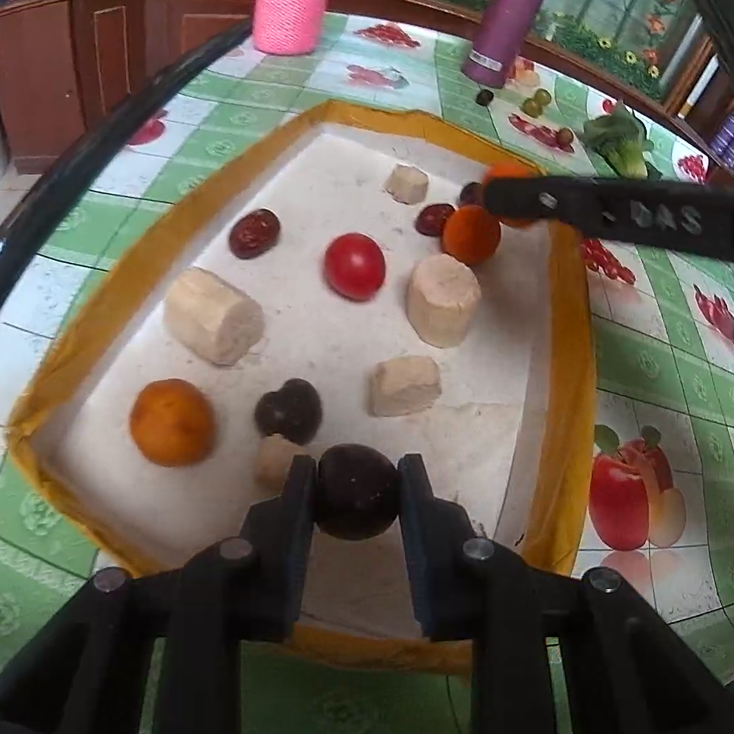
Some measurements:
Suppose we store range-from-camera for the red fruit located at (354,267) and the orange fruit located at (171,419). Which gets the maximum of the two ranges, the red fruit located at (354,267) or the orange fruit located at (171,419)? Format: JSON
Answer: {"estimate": "the red fruit"}
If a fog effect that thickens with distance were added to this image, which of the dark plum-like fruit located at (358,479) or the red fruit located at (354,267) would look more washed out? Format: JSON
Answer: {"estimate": "the red fruit"}
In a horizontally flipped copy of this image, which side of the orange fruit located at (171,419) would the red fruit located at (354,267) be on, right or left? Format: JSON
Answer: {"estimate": "left"}
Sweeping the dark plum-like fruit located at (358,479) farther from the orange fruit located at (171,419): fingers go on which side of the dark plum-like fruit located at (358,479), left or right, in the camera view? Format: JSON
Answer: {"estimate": "left"}
